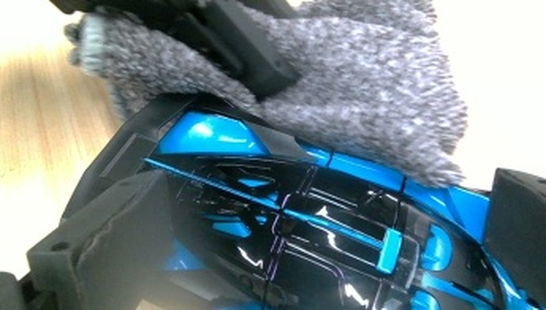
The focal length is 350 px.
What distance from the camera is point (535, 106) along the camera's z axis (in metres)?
0.140

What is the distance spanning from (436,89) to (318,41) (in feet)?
0.135

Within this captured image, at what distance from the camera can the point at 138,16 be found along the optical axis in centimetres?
10.1

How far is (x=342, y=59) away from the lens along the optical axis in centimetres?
11.3

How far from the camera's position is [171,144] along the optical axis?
0.377ft

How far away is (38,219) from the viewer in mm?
139

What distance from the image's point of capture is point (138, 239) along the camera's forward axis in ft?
0.242

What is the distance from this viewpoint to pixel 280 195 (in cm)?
9.6

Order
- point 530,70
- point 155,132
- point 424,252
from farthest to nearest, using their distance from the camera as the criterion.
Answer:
point 530,70
point 155,132
point 424,252

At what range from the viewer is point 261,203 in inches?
3.75

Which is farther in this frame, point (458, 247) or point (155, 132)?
point (155, 132)

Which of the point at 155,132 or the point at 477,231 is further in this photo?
the point at 155,132

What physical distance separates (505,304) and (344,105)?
0.233 feet

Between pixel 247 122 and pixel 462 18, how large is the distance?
0.135m

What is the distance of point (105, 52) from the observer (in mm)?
104

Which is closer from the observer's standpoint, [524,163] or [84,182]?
[84,182]

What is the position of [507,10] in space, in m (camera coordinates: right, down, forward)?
(0.123, -0.076, 0.173)

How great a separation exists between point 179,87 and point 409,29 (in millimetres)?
88

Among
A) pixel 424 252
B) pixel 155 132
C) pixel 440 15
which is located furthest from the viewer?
pixel 440 15

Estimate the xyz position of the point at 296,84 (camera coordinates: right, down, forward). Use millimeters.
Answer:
(9, -25, 121)

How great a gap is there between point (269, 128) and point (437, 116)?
2.10 inches

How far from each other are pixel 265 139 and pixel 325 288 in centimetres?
5.1

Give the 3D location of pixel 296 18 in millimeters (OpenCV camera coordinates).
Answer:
(9, -52, 132)
